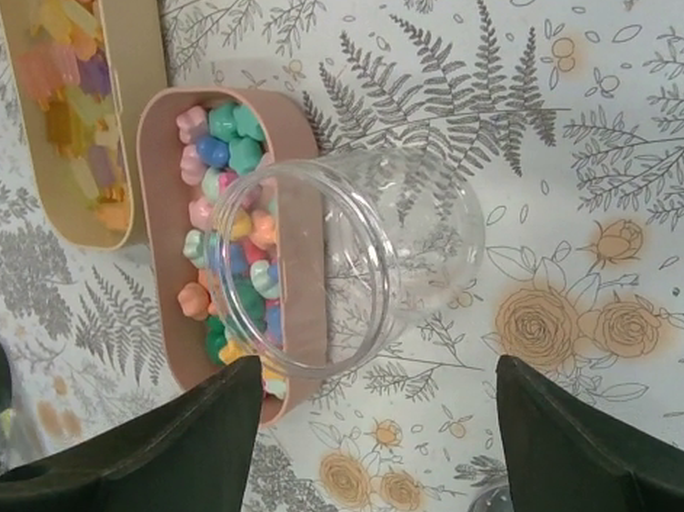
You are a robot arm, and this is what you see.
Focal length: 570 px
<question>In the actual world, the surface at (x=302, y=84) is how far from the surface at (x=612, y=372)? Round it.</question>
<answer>The vector from the surface at (x=302, y=84) to the surface at (x=612, y=372) has a length of 21cm.</answer>
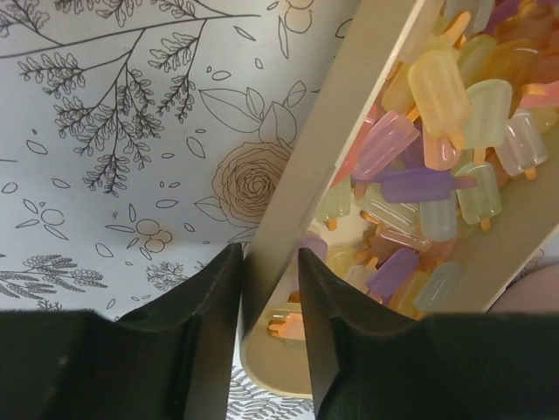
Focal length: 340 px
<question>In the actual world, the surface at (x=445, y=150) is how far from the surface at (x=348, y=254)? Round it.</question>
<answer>The vector from the surface at (x=445, y=150) to the surface at (x=348, y=254) has a length of 6cm.</answer>
